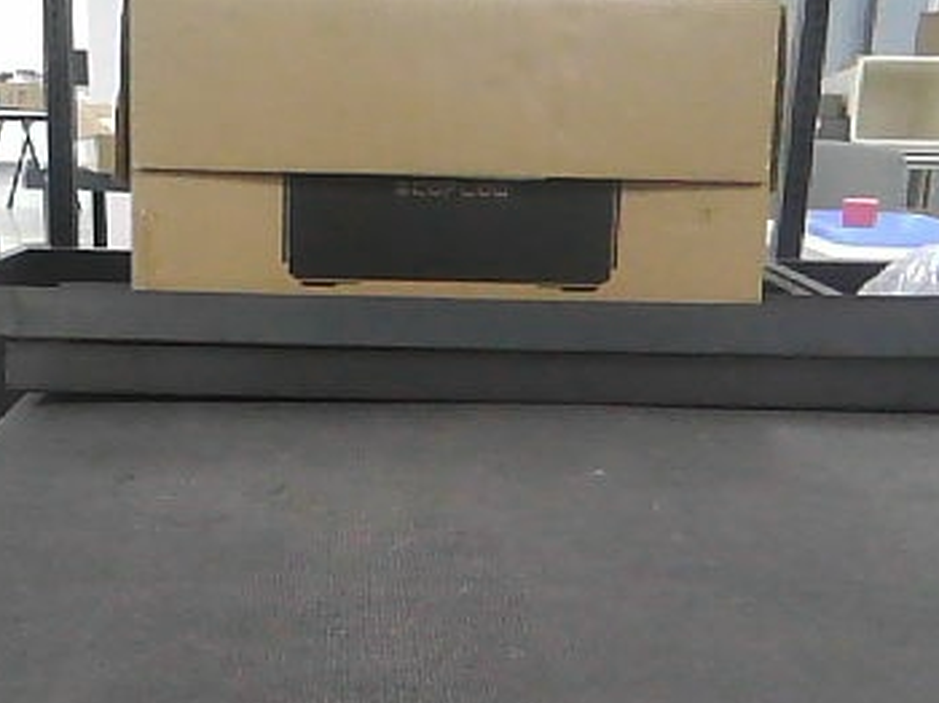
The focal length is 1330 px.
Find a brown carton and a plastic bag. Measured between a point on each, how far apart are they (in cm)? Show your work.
Brown carton: pixel (524, 146), depth: about 94.7 cm
Plastic bag: pixel (934, 269), depth: about 171.2 cm
Difference in the image plane: about 63.7 cm
Depth difference = 171.2 - 94.7 = 76.5 cm
Distance = sqrt(difference in the image plane^2 + depth difference^2) = sqrt(63.7^2 + 76.5^2) = 99.5 cm
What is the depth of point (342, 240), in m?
0.97
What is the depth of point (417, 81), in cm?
94.5
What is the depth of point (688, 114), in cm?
93.8
